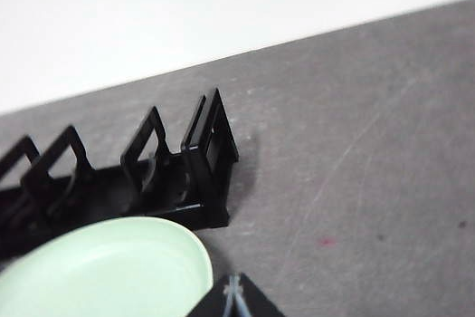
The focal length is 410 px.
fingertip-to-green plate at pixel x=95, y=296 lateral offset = 10.8 cm left
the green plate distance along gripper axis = 15.7 cm
